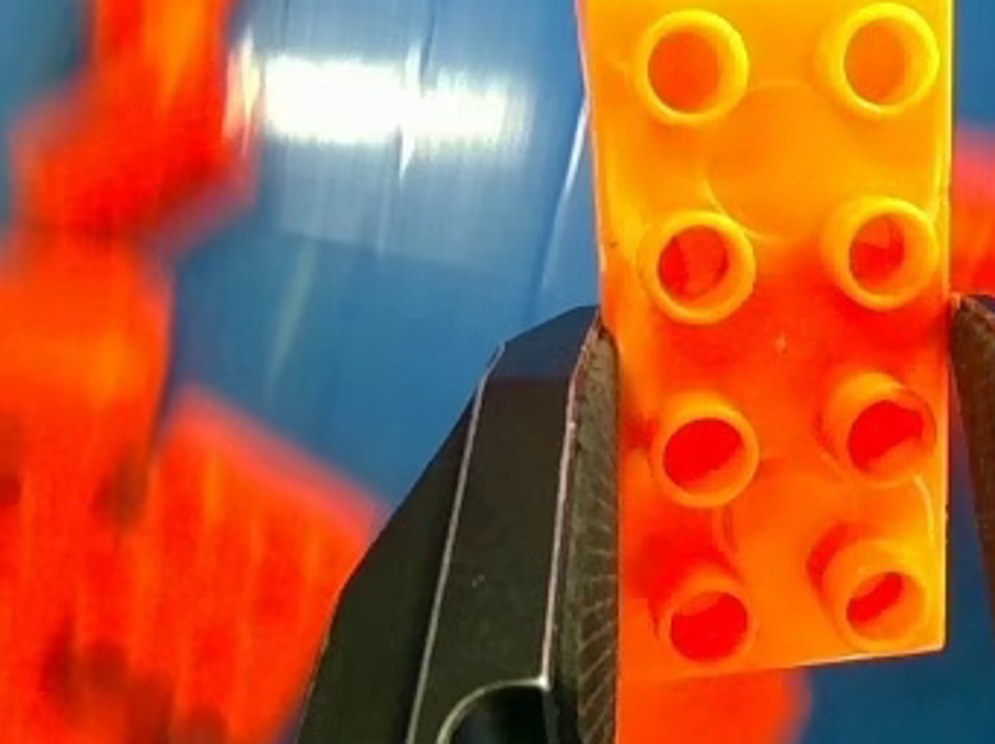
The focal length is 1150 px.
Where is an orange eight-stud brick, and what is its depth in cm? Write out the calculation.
Pixel: (768, 357)
Opposite edges: (613, 332), (945, 318)
Size in pixels = sqrt((945 - 613)**2 + (332 - 318)**2) = 332 px
Real size ~ 2.8 cm
Depth = focal length * real size / size in pixels = 1150 * 2.8 / 332 = 9.7 cm
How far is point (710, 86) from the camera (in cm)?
9.2
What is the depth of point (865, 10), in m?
0.090
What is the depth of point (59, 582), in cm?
15.0
